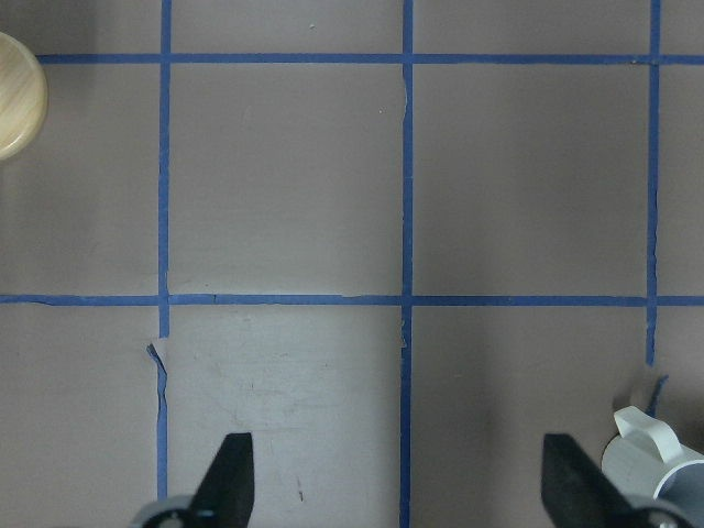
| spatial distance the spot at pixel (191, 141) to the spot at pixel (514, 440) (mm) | 433 |
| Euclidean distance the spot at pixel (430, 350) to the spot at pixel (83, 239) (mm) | 360 |
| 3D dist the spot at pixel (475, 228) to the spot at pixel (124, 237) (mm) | 345 |
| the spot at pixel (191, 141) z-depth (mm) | 502 |
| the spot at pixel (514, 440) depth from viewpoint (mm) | 501 |
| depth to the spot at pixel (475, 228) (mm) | 501 |
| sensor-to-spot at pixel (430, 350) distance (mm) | 502 |
